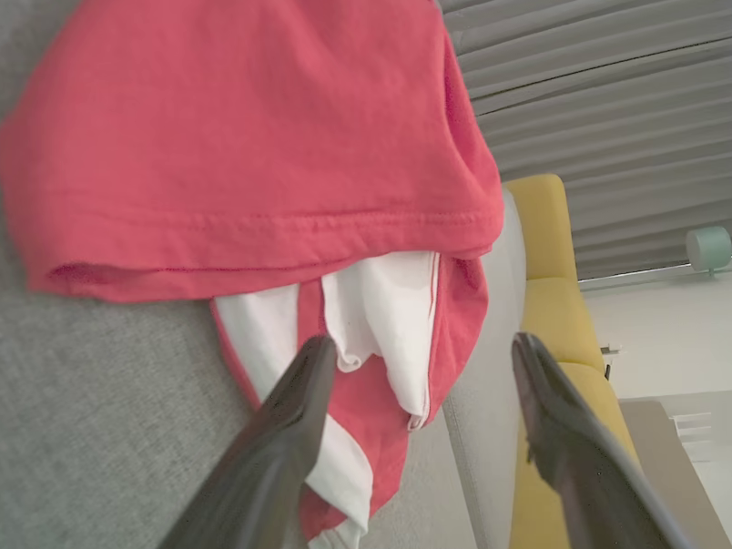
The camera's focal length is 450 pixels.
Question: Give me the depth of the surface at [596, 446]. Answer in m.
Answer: The depth is 0.065 m.

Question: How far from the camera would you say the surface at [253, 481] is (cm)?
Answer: I'd estimate 6.7 cm.

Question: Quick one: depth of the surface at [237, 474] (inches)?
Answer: Looks like 2.7 in.

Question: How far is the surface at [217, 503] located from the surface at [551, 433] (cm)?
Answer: 5.5 cm or so.

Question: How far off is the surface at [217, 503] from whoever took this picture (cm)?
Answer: Estimated at 6.3 cm.

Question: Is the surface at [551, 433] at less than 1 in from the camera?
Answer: nope

